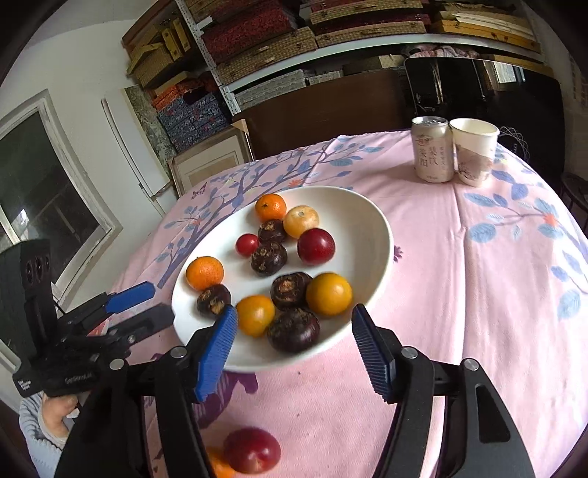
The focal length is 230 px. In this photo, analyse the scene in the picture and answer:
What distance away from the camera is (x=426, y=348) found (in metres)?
0.14

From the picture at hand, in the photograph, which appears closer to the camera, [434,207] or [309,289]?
[309,289]

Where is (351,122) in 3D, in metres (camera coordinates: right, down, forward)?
(0.266, -0.614, 0.935)

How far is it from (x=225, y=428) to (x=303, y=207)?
25.1cm

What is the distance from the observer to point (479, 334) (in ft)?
0.41

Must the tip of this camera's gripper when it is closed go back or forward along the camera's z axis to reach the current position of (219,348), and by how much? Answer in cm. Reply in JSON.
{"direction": "back", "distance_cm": 4.0}

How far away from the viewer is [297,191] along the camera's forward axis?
12.63 inches

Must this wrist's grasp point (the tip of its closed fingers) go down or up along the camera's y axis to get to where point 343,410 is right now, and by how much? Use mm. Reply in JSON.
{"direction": "down", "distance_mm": 81}

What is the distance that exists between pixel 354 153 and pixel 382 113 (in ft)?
2.23

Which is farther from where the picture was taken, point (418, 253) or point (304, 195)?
point (304, 195)

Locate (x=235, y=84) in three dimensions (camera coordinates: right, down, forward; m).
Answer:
(-0.324, -0.889, 0.939)

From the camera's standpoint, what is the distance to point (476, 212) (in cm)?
20.4

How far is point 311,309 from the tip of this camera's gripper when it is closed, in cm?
5.7

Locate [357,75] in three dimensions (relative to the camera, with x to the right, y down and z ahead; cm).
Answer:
(27.9, -79.2, 77.2)

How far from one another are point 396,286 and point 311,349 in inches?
4.03

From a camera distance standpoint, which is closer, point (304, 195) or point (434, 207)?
point (434, 207)

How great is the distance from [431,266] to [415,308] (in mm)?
49

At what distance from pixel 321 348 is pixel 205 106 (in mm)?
1483

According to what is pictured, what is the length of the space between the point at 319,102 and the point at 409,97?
17.03 inches

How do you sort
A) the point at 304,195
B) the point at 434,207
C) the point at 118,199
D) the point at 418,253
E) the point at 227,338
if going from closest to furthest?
the point at 227,338 → the point at 418,253 → the point at 434,207 → the point at 304,195 → the point at 118,199

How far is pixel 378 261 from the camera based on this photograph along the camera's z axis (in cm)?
19.3

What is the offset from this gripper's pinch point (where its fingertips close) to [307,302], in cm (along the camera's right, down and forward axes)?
(0.9, 0.8, 6.0)

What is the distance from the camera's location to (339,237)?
0.851 feet

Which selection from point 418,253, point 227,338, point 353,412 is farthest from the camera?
point 418,253

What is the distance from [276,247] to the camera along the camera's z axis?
0.25m

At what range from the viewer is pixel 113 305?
0.541 feet

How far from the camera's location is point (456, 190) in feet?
0.81
